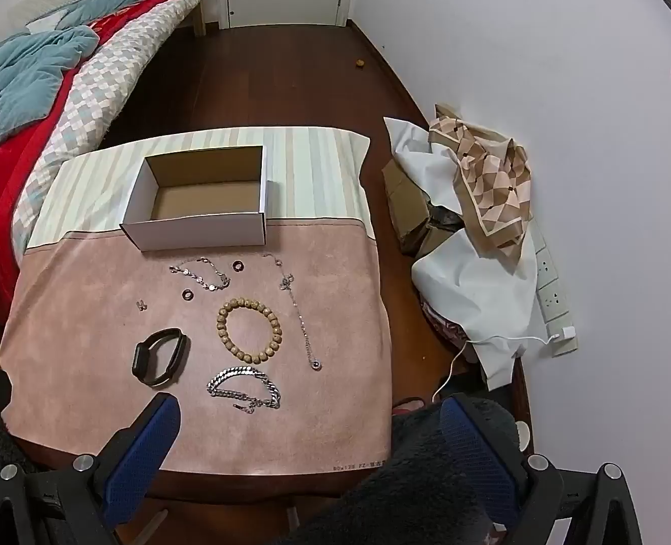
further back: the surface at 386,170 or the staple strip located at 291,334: not in the image
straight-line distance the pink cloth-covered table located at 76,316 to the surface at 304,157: 0.425 meters
